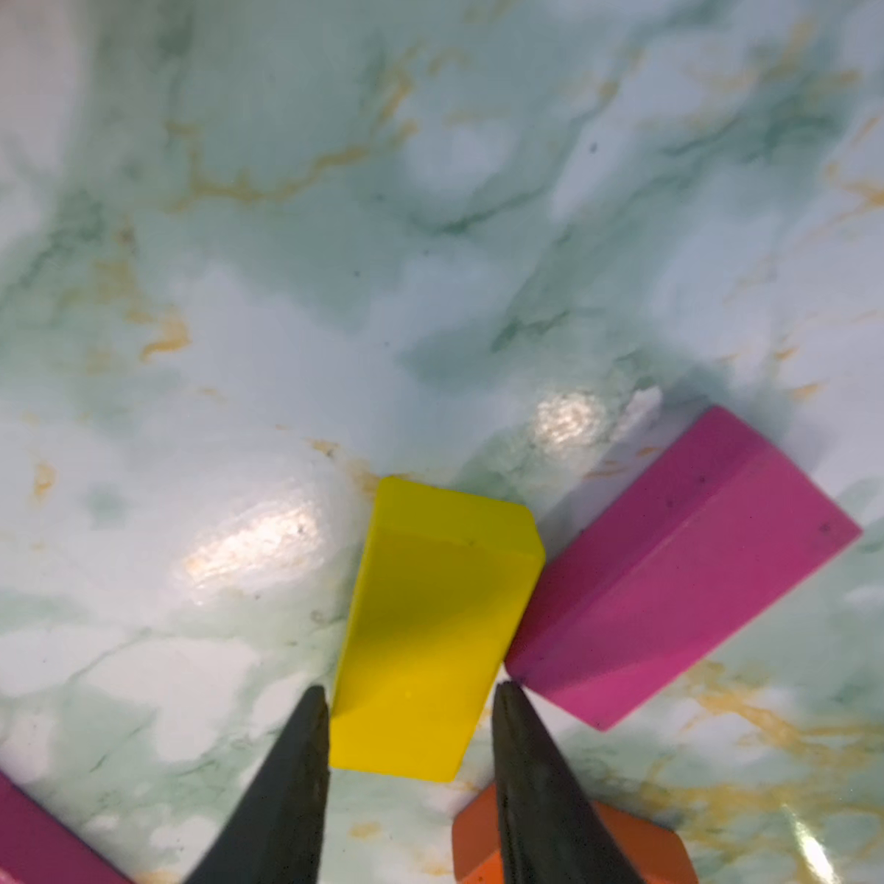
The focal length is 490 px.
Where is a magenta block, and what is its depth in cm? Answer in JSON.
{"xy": [720, 529], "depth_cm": 8.3}
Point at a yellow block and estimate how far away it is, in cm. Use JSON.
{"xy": [451, 566], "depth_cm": 8.5}
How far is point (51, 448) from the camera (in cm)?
9.1
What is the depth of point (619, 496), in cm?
9.7
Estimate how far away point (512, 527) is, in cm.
9.0
